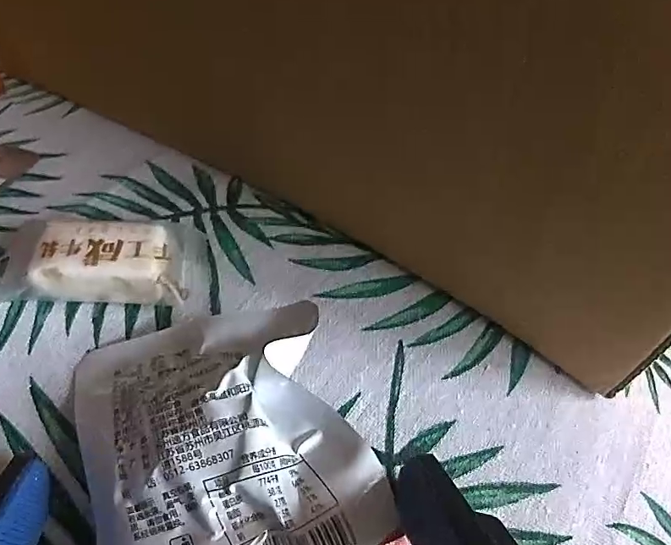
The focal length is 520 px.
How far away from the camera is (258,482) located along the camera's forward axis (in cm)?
9.4

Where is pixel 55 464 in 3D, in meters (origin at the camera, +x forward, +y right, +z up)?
(0.105, -0.066, -0.046)

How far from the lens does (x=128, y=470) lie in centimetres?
9.6

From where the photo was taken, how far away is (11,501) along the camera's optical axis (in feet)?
0.243

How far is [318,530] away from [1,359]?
0.097 meters

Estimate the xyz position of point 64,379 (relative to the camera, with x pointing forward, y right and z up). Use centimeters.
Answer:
(12.1, -7.0, -2.7)

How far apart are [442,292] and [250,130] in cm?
7.9

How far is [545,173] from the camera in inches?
4.55

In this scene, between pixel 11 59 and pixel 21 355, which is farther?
pixel 11 59

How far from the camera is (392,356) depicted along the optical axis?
144 mm

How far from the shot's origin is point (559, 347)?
0.475 feet

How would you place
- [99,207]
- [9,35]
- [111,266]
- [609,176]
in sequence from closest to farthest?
[609,176]
[111,266]
[99,207]
[9,35]

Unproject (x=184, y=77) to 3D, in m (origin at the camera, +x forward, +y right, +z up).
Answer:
(0.158, -0.047, 0.065)

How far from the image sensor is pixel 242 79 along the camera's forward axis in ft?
0.482

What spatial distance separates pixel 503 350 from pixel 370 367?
44 millimetres

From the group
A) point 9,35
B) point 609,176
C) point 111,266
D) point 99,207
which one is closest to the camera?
point 609,176

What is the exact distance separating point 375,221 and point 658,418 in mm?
116

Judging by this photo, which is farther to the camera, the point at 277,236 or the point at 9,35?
the point at 9,35

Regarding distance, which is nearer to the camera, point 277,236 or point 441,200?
point 441,200

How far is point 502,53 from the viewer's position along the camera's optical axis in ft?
0.336

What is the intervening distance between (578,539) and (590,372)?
0.049 m

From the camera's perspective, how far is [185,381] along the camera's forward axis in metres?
0.112

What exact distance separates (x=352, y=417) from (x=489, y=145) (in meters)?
0.075
